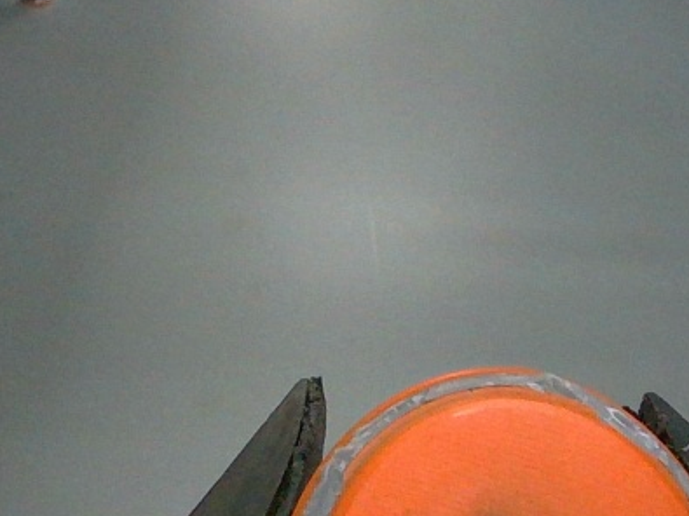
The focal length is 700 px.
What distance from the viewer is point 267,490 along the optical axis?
7.4 centimetres

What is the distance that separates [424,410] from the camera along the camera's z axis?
76mm

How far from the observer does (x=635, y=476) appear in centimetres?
7.0

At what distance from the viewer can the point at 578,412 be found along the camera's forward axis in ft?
0.241

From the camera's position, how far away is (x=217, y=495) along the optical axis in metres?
0.076

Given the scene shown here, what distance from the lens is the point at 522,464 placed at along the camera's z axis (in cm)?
7.0

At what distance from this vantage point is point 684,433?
0.271 ft

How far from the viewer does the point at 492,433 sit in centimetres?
7.3
